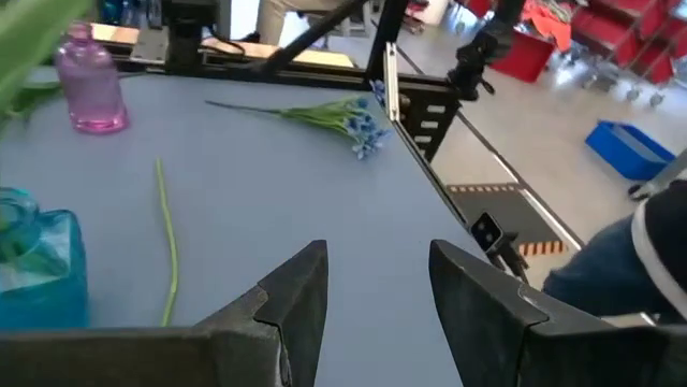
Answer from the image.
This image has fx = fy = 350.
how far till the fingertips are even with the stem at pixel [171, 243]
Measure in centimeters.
About 22.5 centimeters.
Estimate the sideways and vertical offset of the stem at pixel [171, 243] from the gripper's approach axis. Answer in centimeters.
You'd move 19.4 centimeters to the left and 11.3 centimeters down.
